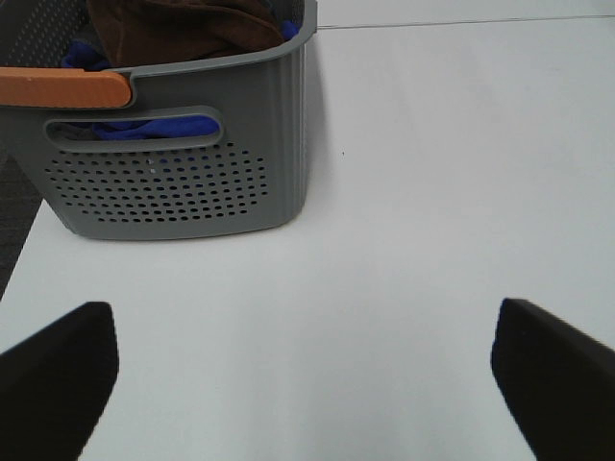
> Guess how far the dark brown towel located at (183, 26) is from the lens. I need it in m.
0.486 m
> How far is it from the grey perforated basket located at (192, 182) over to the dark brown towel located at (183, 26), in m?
0.194 m
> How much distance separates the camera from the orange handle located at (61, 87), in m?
0.304 m
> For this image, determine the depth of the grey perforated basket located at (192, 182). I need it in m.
0.388 m
